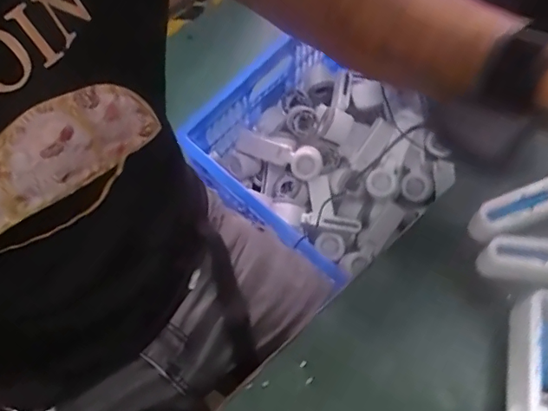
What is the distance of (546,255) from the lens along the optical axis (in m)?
0.353

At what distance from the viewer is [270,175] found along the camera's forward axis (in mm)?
898

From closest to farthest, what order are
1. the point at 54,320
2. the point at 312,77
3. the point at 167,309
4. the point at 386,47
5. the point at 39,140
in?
the point at 39,140 < the point at 386,47 < the point at 54,320 < the point at 167,309 < the point at 312,77

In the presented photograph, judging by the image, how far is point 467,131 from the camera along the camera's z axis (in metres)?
0.300

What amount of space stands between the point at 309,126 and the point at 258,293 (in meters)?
0.438

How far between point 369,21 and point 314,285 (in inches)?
11.89

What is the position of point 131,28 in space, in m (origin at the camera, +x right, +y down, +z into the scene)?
(-0.099, -0.123, 0.337)

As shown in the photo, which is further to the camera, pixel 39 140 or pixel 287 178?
pixel 287 178

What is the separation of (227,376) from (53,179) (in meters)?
0.340

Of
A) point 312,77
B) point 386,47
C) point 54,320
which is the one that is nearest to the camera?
point 386,47

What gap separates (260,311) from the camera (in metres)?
0.539

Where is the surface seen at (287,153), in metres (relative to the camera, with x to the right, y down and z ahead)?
(0.024, -0.095, 0.878)

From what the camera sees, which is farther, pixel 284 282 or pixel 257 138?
pixel 257 138

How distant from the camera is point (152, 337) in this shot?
18.22 inches

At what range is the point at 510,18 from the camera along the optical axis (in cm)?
28.8

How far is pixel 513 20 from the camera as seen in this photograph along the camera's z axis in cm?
28.6

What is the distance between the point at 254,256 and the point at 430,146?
41.5cm

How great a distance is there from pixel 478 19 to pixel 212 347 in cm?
38.6

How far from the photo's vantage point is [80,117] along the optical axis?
285mm

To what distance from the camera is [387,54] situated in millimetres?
338

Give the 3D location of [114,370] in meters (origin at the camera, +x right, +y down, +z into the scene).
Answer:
(-0.150, 0.156, 0.458)

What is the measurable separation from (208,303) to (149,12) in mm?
284

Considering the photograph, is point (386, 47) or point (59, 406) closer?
point (386, 47)
